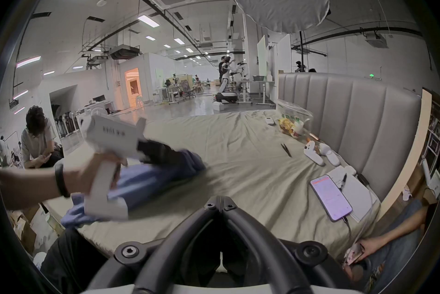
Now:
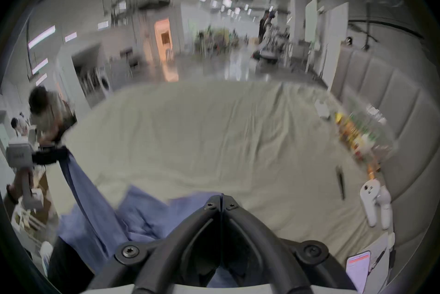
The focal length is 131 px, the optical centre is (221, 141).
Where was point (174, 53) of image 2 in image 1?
[143, 101]
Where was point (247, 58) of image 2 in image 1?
[211, 101]
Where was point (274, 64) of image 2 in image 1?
[235, 102]
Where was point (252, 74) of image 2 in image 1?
[216, 111]
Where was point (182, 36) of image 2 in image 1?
[150, 85]
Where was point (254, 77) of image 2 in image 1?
[219, 112]
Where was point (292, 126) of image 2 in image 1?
[248, 132]
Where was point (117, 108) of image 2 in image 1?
hidden
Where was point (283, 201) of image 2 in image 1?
[249, 162]
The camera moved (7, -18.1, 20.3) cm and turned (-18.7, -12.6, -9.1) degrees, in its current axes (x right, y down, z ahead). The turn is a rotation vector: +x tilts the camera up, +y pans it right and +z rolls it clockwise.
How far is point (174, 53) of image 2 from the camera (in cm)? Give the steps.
Same point in image 1: (143, 101)
Lens distortion: too large to triangulate
Estimated depth ≈ 559.3 cm
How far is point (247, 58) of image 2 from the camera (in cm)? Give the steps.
Same point in image 1: (211, 101)
Lens distortion: too large to triangulate
Estimated depth ≈ 399.9 cm
